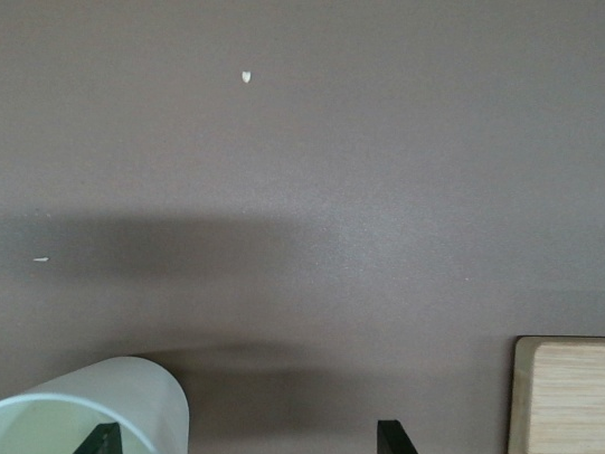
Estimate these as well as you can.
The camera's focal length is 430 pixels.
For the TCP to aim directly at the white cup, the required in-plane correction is 3 in to the left and 0 in down.
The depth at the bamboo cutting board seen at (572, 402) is 8 in.
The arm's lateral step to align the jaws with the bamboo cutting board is 6 in to the right.
